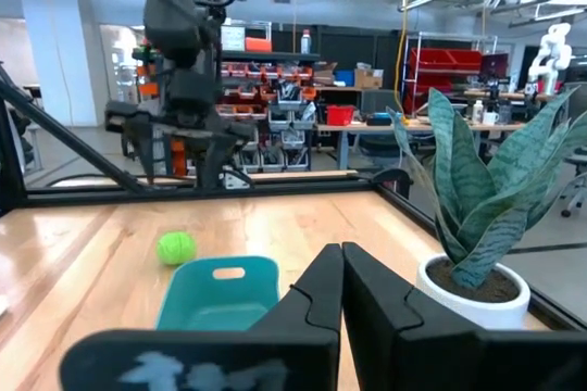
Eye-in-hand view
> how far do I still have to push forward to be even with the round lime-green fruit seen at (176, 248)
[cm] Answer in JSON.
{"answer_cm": 31.5}
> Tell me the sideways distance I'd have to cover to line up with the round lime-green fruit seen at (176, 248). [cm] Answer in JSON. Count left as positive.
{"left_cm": 18.2}
